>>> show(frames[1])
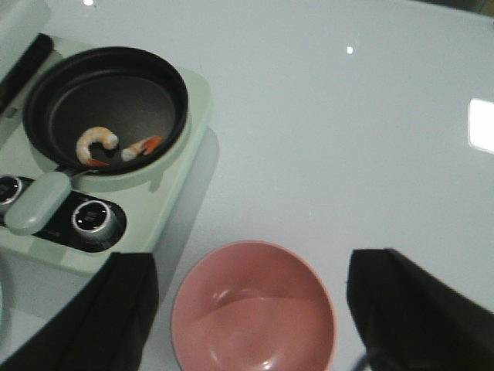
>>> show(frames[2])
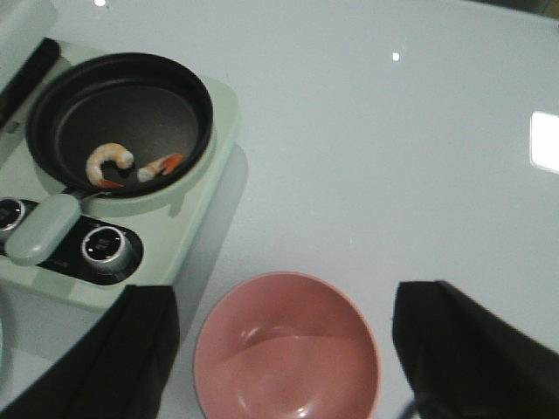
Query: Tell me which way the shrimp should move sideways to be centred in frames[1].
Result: Right
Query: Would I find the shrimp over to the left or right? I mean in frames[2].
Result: Left
